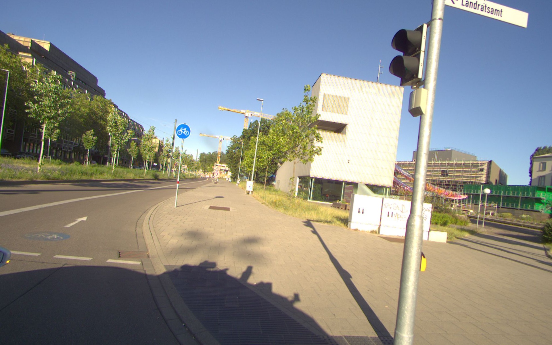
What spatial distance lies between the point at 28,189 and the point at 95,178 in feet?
31.8

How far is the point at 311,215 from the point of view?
563 inches

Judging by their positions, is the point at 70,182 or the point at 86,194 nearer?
the point at 86,194

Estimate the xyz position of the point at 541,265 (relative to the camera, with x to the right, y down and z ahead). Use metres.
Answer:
(8.26, 2.56, 8.87)

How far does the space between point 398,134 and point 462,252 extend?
24524 millimetres

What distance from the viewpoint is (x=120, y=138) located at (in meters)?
25.2

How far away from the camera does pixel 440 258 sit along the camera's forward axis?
7837 mm

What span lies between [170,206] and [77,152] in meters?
75.7

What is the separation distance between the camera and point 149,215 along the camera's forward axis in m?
8.66

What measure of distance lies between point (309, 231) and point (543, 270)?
676 cm

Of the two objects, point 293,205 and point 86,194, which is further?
point 293,205

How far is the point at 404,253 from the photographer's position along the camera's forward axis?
26.2 feet

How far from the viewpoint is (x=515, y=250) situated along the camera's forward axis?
1159cm

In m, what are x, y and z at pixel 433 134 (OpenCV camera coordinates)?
(1.51, -0.43, 2.74)

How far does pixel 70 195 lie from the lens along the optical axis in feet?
37.1

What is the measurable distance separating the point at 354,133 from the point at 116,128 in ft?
77.5

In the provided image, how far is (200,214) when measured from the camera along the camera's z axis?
10062 mm

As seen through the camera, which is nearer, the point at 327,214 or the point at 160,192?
the point at 327,214

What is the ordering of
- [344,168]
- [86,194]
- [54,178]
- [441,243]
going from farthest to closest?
[344,168], [54,178], [86,194], [441,243]

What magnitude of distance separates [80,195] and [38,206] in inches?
153

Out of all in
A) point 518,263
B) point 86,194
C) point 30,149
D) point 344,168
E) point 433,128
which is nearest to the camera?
point 433,128

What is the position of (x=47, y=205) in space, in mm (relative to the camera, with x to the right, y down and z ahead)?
(-6742, 709, 8338)

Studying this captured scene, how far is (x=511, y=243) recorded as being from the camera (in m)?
15.1
